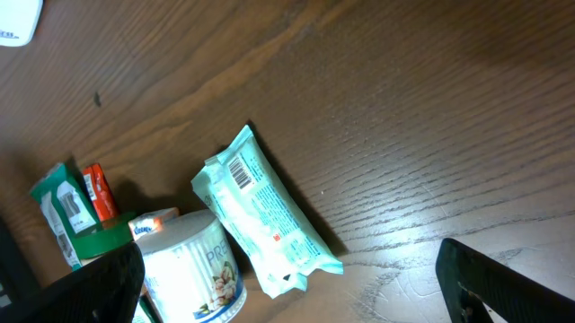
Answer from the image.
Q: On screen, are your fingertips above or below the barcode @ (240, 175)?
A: Below.
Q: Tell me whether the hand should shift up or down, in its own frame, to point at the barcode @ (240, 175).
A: Down.
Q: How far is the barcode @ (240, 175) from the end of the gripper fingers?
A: 144 mm.
